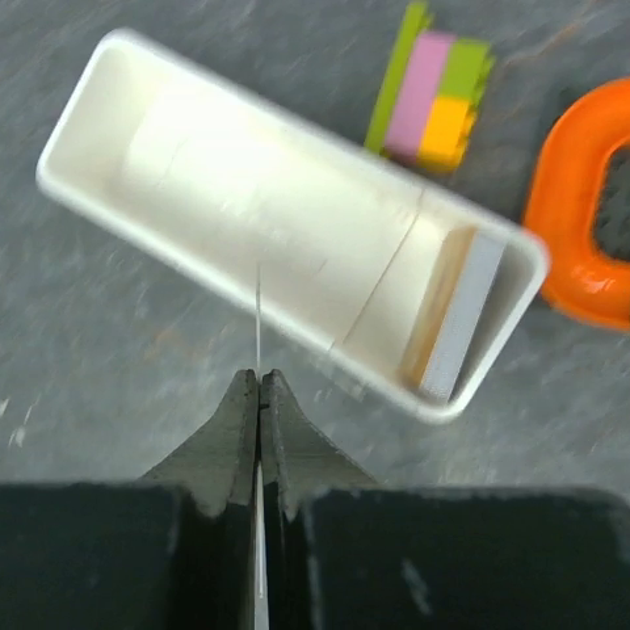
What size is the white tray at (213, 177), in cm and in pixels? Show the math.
True span ≈ 27.2 cm
Edge pixels: (70, 101), (504, 341)
Span in the image = √((504 − 70)² + (341 − 101)²) = 496 px
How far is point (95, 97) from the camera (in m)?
0.34
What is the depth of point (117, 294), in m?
0.39
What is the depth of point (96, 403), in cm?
38.7
